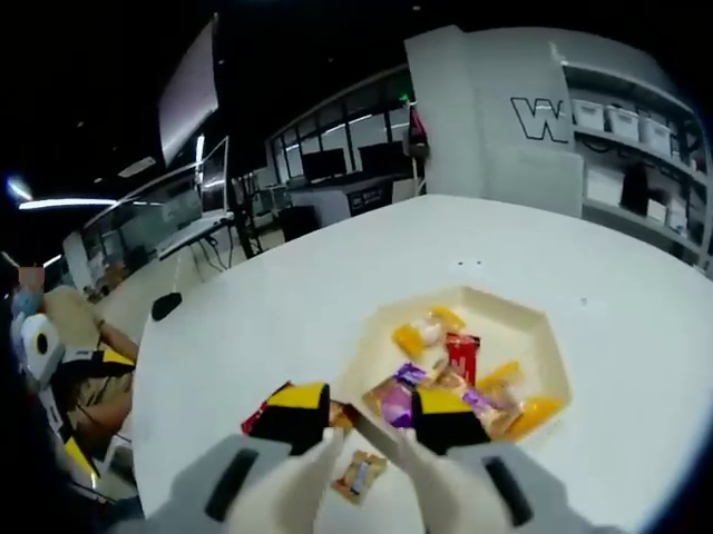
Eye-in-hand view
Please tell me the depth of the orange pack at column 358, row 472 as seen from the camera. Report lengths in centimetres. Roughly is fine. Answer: 13
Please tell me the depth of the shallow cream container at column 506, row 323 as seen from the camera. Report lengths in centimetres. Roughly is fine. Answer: 23
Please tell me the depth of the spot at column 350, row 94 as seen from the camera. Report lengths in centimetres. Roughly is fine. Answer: 296
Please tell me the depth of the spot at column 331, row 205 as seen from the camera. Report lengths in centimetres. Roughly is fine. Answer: 221
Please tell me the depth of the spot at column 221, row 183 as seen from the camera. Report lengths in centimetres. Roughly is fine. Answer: 56
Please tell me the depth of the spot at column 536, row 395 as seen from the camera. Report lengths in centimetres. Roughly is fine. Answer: 15
